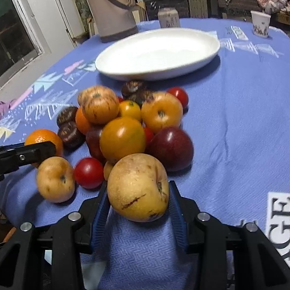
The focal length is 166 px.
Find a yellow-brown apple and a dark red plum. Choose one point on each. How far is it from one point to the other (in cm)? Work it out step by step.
Yellow-brown apple: at (138, 188), depth ≈ 9.4 cm
Dark red plum: at (172, 147), depth ≈ 13.0 cm
Gap across the image ≈ 3.5 cm
Depth gap = 13.0 - 9.4 = 3.6 cm
Total distance = √(gap across the image² + depth gap²) = √(3.5² + 3.6²) = 5.0 cm
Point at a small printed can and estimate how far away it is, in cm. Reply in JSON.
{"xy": [169, 17], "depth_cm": 38.3}
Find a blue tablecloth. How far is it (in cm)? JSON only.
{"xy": [261, 107], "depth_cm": 16.9}
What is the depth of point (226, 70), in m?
0.238
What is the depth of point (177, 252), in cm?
10.0
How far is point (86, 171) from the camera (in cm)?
14.4
